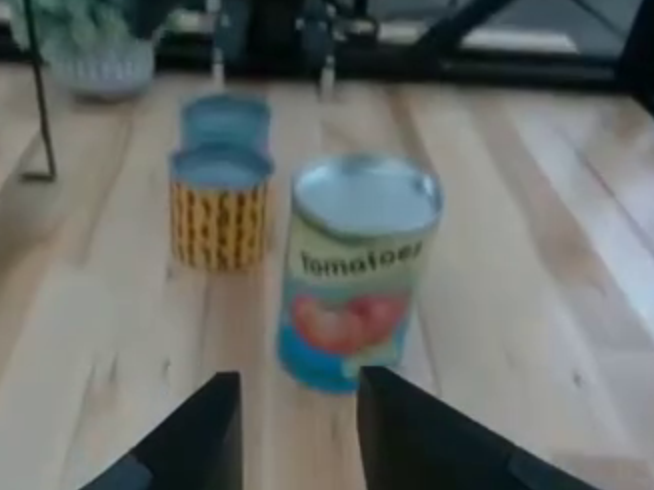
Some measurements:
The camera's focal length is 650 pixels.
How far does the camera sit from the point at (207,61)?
It's roughly 0.634 meters from the lens.

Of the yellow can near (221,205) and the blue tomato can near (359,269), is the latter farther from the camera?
No.

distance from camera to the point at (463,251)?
Roughly 0.439 meters.

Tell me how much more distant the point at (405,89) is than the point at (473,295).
By about 0.256 meters.

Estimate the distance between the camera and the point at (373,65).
That's 0.658 meters.

